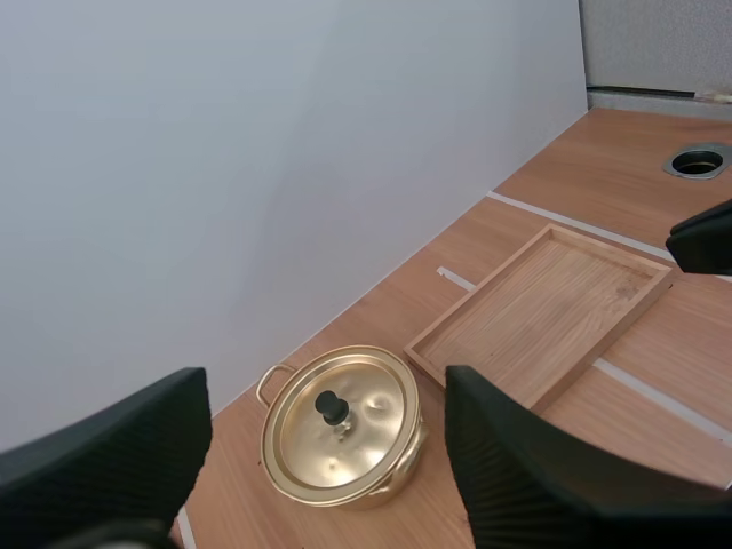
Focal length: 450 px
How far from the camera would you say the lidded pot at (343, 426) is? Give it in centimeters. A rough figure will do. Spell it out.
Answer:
Forty-three centimetres.
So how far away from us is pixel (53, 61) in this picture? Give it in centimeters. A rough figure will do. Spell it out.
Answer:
Thirty-seven centimetres.
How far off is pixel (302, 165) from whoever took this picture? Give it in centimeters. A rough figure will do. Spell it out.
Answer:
Fifty-four centimetres.
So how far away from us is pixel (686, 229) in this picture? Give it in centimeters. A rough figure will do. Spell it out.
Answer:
Twenty-one centimetres.
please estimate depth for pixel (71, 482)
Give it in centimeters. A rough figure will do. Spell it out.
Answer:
Seven centimetres.
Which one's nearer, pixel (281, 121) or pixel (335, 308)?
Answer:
Pixel (281, 121).
